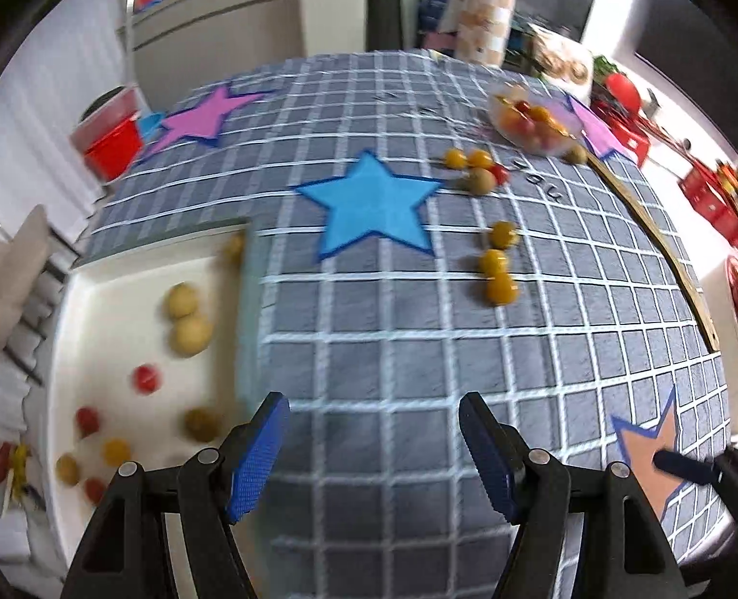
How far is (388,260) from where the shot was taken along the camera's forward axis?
210 mm

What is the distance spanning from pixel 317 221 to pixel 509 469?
209mm

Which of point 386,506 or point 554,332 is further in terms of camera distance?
point 554,332

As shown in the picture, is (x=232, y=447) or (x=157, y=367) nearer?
(x=232, y=447)

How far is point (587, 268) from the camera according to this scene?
0.208 metres

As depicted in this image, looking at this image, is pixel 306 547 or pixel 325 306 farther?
pixel 325 306

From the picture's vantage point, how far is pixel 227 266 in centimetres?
20.7

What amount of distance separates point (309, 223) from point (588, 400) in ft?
0.815

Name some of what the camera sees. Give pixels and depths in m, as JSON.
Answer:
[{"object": "white tray", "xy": [129, 283], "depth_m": 0.204}]

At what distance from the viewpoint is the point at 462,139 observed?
0.279 m

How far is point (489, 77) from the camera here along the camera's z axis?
1.224ft

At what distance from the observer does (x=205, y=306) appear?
0.630 ft

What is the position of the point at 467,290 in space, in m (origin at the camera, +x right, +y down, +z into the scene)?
(0.068, -0.007, 0.199)

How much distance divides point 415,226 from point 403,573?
9.44 inches

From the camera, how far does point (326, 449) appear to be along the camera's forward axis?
6.07 inches

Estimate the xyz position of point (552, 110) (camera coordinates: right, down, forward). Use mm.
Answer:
(238, -254, 279)

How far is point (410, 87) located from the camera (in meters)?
0.342

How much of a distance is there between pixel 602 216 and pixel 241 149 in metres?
0.397
